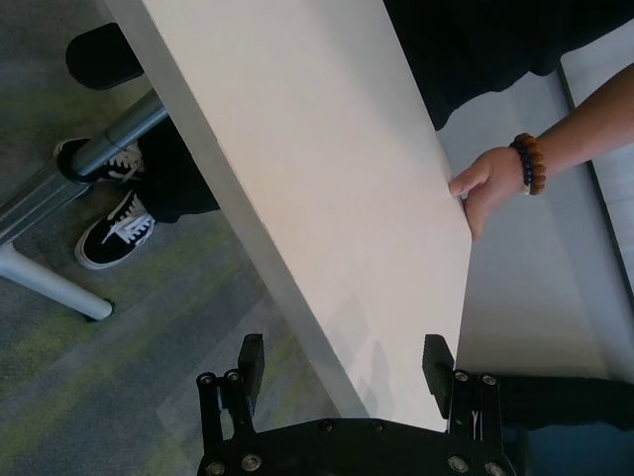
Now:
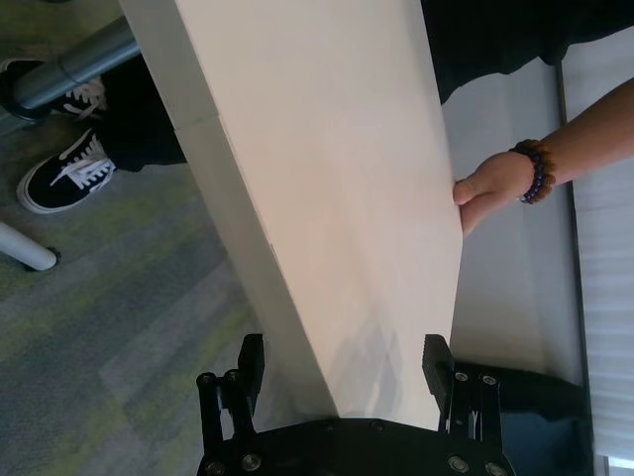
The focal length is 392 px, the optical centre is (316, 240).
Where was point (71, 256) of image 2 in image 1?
[124, 305]
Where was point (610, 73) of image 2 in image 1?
[613, 66]
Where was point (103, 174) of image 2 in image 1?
[145, 227]
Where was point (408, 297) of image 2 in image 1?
[401, 277]
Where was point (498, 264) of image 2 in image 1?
[536, 269]
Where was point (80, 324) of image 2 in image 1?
[137, 368]
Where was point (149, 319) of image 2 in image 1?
[198, 359]
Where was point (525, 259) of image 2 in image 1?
[563, 260]
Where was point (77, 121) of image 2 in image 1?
[121, 184]
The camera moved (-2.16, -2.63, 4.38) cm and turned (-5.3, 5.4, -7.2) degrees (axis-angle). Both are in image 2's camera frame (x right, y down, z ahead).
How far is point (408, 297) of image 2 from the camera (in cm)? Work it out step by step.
In image 1: (401, 277)
Lens distortion: small
Without the rotation = (401, 277) rotated by (5.3, -5.4, 7.2) degrees = (360, 248)
Disparity in y = 248 - 297 = -49 px
Pixels from centre = 248 - 240 = 8 px
Depth = (focal length · move down - pixels from centre · move ahead) / disparity = (392 · (-2.63) - 8 · 4.38) / (-49) = (-1030.96 - 35.04) / (-49) = -1066 / (-49) = 21.8 cm
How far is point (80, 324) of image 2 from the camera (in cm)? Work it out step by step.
In image 1: (137, 368)
Lens distortion: small
Without the rotation = (137, 368) rotated by (5.3, -5.4, 7.2) degrees = (82, 308)
Disparity in y = 308 - 324 = -16 px
Pixels from centre = 308 - 240 = 68 px
Depth = (focal length · move down - pixels from centre · move ahead) / disparity = (392 · (-2.63) - 68 · 4.38) / (-16) = (-1030.96 - 297.84) / (-16) = -1328.8 / (-16) = 83.0 cm
